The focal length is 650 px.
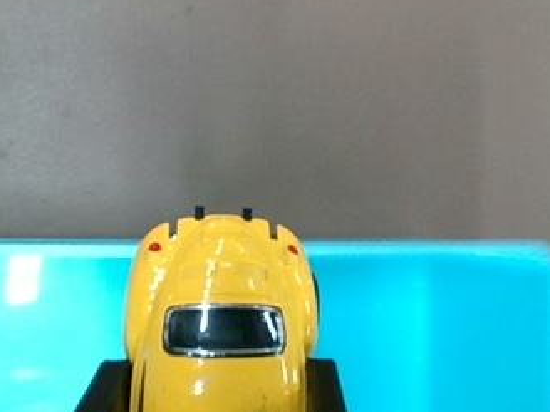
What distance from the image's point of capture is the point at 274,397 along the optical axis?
0.141 metres

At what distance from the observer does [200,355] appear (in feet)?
0.456

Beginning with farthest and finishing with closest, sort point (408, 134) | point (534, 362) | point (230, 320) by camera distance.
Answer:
point (408, 134) → point (534, 362) → point (230, 320)

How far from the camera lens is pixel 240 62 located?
0.313m

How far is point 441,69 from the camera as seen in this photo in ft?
1.098

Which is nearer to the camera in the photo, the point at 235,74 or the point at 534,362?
the point at 534,362

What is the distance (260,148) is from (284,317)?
0.180 m

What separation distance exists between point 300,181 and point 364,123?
44 mm

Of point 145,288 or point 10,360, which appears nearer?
point 145,288

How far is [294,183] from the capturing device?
32.1cm

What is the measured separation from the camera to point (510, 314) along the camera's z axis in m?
0.286

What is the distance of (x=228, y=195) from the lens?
1.034 feet

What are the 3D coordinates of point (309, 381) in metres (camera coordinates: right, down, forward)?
(0.008, 0.039, 0.151)

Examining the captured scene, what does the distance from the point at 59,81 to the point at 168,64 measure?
51 millimetres

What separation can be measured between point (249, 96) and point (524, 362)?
170mm

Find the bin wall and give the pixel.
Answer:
(134, 252)

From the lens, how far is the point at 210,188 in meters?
0.313

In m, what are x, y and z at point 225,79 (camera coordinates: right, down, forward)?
(-0.024, -0.062, 0.312)
